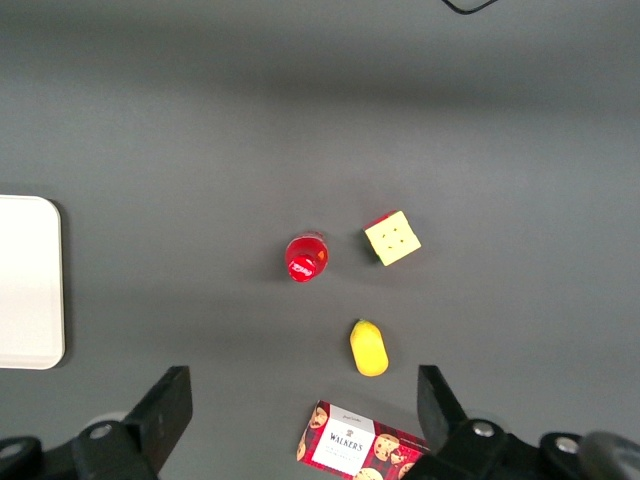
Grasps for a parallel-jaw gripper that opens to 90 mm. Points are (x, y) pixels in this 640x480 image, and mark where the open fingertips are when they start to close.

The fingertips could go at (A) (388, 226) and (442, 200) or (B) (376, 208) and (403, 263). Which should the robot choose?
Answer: B

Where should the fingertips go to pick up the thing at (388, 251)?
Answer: [[365, 250], [412, 223]]

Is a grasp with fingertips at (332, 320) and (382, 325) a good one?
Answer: No

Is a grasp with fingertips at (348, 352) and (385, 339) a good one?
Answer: Yes

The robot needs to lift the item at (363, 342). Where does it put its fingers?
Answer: [[345, 351], [389, 340]]

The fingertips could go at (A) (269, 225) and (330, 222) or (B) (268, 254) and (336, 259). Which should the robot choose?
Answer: B

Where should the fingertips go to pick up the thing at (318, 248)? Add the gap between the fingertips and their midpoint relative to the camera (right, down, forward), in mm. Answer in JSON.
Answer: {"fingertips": [[279, 252], [326, 267]], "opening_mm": 55, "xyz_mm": [-24, 21, 429]}

